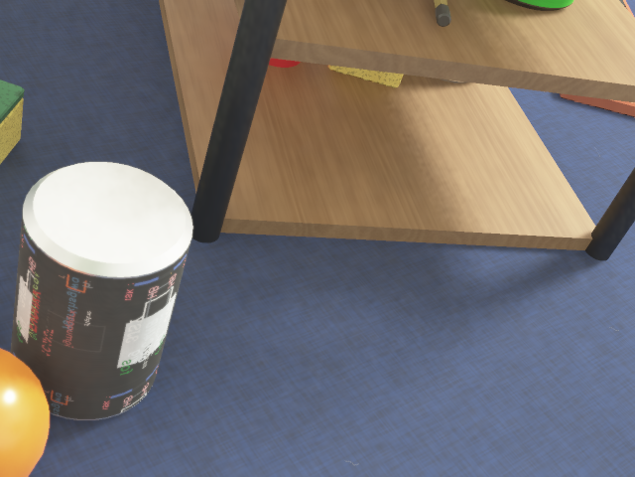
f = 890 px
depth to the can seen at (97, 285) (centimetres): 37.0
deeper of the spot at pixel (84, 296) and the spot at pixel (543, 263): spot at pixel (543, 263)
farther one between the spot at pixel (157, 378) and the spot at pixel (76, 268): spot at pixel (157, 378)
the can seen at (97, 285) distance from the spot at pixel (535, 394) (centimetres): 29.1
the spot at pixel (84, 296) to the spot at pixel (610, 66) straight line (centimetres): 37.0
